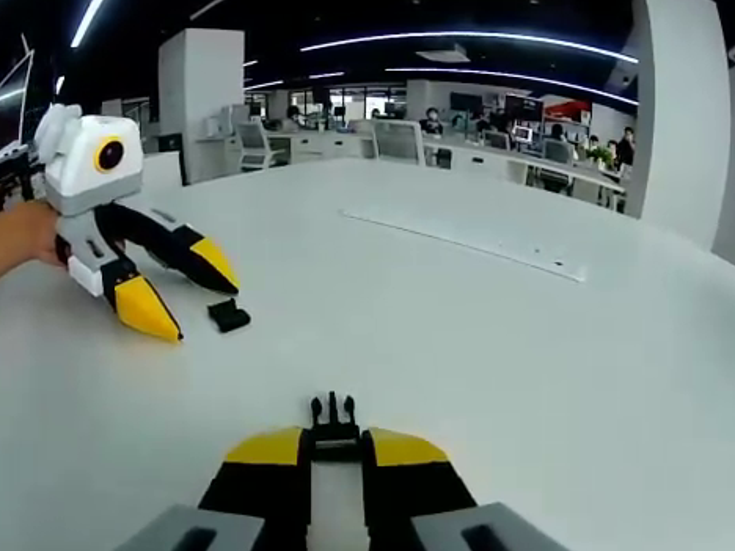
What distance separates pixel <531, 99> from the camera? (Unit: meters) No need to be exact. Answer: That's 3.79m.
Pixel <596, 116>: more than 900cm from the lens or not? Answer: No
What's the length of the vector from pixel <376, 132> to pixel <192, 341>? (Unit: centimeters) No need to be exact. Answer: It comes to 253cm.
